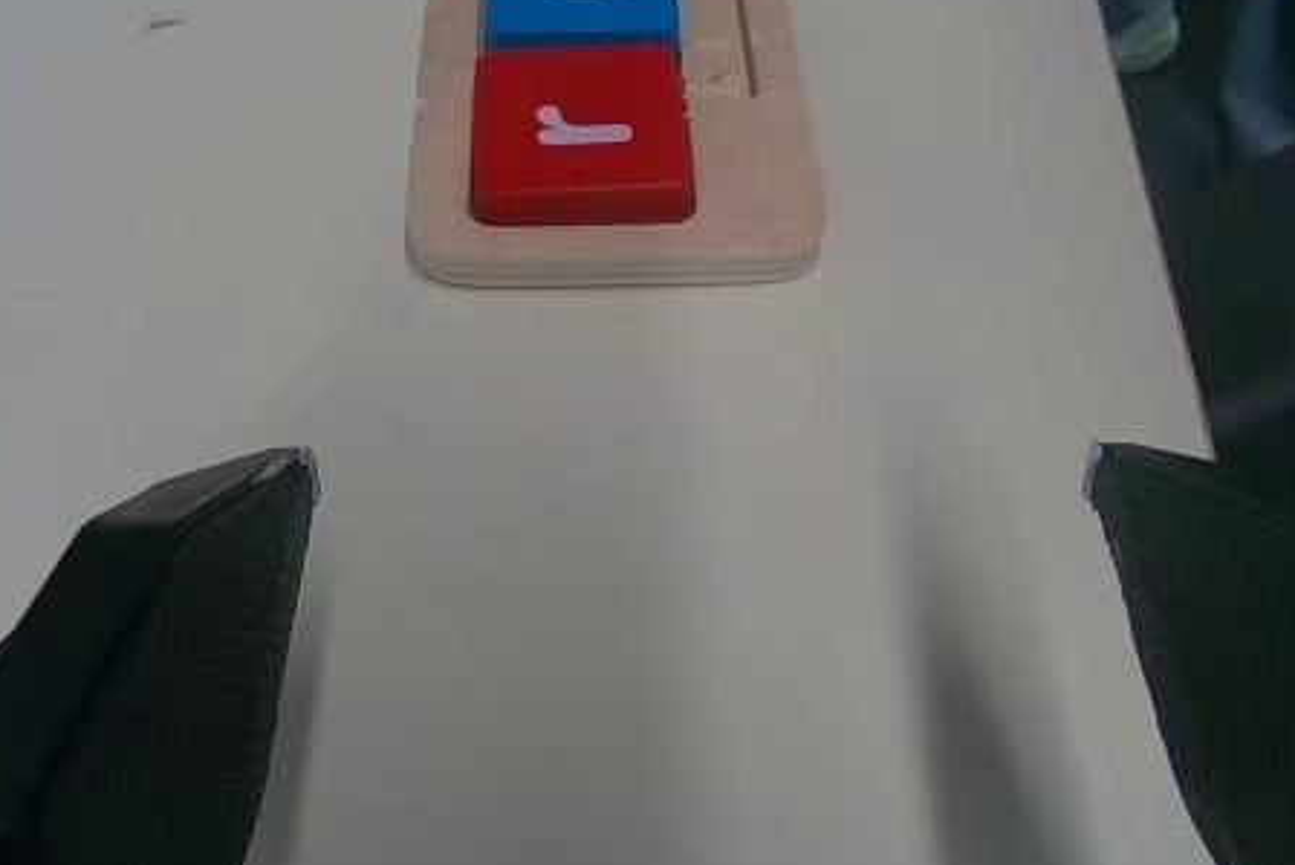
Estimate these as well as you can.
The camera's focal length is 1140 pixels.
what depth is the block at (576, 128) at
Answer in cm. Answer: 16.5 centimetres
Exceeds 2 centimetres in width: the block at (576, 128)? Reply YES or NO. Answer: YES
